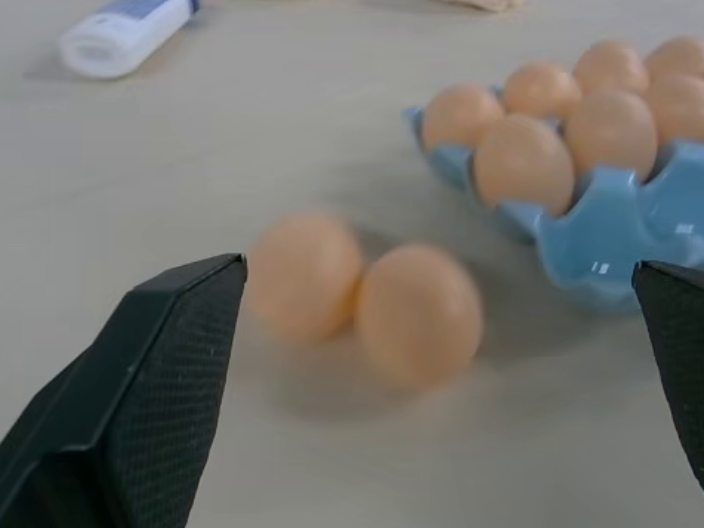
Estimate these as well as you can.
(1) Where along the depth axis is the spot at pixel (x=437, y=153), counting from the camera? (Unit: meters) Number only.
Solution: 0.242
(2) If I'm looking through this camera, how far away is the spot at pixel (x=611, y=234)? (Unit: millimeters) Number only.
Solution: 196
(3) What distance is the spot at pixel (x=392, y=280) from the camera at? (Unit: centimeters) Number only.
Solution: 17.0
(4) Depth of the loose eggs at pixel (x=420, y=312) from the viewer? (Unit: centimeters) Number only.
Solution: 16.5
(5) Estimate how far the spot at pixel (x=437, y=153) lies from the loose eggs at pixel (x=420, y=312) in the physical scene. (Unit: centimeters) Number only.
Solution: 9.8
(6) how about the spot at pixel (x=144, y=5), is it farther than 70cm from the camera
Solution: No
